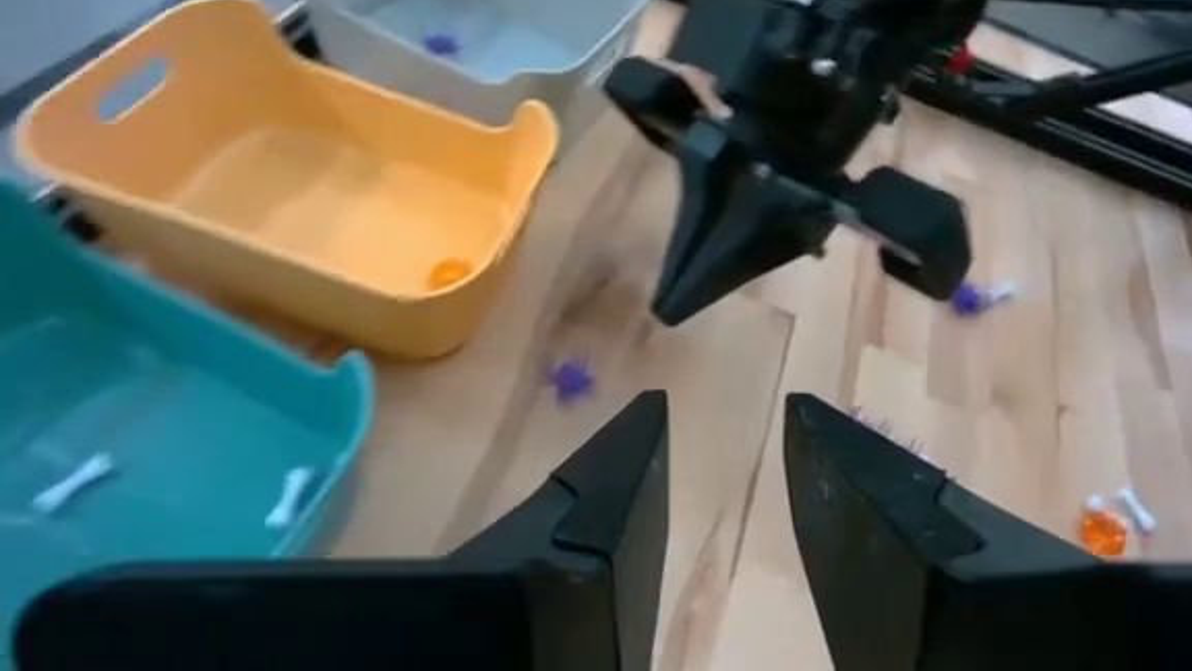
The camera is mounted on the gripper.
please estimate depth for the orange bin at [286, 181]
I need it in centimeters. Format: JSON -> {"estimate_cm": 37.8}
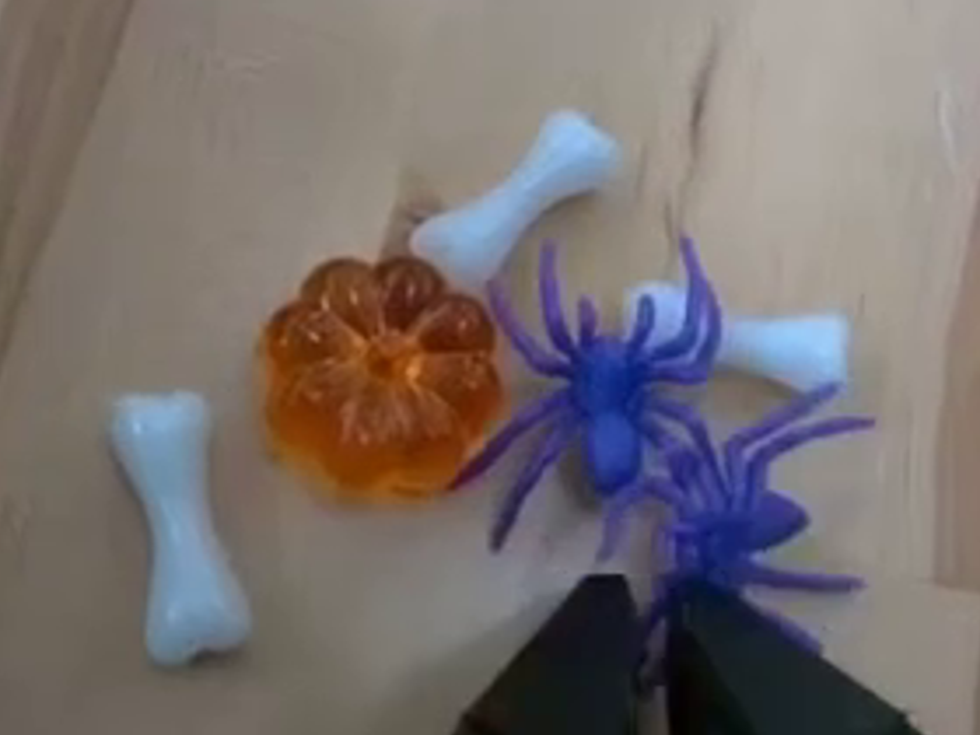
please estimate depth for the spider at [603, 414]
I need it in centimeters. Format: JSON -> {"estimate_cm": 11.6}
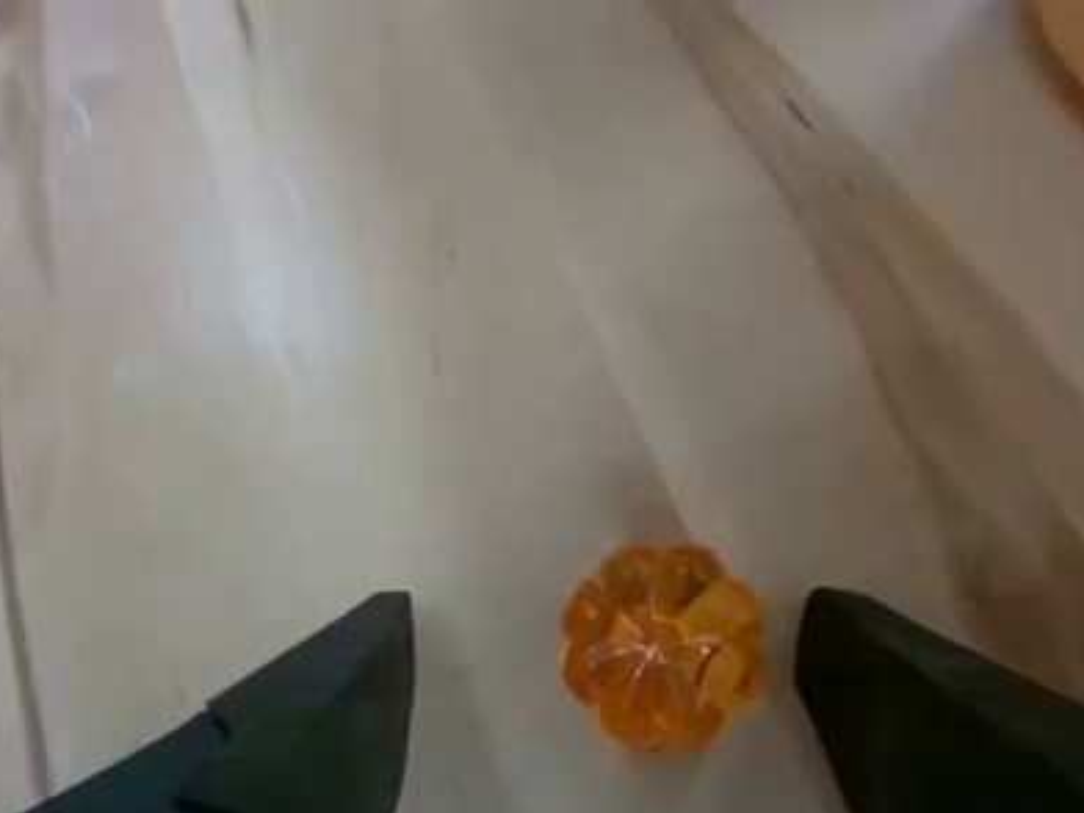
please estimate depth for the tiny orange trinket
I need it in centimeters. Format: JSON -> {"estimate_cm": 10.4}
